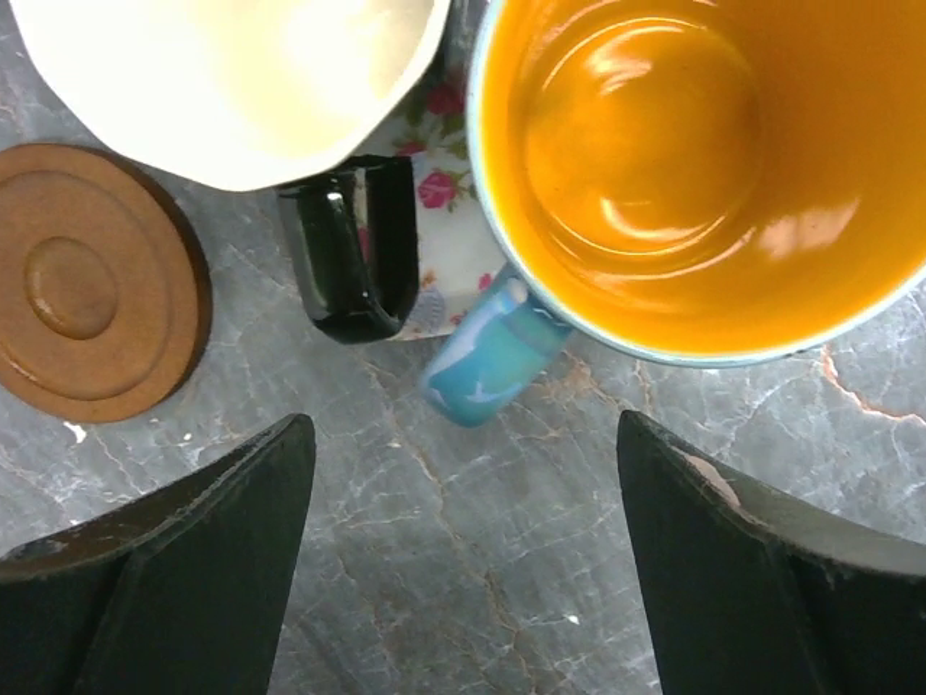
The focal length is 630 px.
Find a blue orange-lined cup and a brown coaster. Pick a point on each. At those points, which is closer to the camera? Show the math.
Blue orange-lined cup: pixel (745, 159), depth ~ 19.2 cm
Brown coaster: pixel (73, 283), depth ~ 24.4 cm
Comparison: 19.2 < 24.4
Answer: blue orange-lined cup
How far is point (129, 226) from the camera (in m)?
0.231
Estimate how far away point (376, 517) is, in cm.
26.1
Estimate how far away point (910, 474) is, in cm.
22.7
